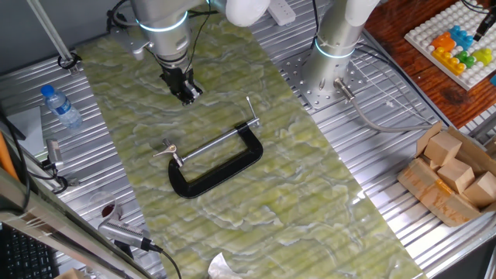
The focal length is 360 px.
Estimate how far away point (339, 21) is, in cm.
96.9
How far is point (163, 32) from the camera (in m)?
0.70
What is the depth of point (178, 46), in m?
0.73
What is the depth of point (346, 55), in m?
1.08
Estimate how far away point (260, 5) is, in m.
0.64
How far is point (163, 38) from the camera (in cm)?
70.4
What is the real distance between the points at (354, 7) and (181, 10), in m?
0.46
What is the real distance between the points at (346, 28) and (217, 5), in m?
0.47
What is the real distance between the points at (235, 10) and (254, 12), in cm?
4.3
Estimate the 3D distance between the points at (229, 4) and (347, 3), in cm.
41.6
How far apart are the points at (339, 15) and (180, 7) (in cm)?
48.1
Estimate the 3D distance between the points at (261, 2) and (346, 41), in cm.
46.7
